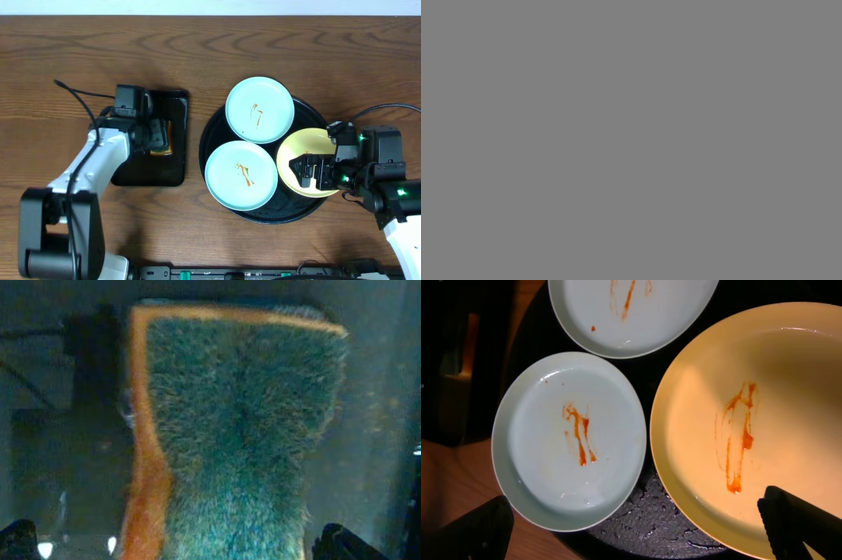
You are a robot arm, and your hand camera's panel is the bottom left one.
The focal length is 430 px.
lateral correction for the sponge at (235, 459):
right
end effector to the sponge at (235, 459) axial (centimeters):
2
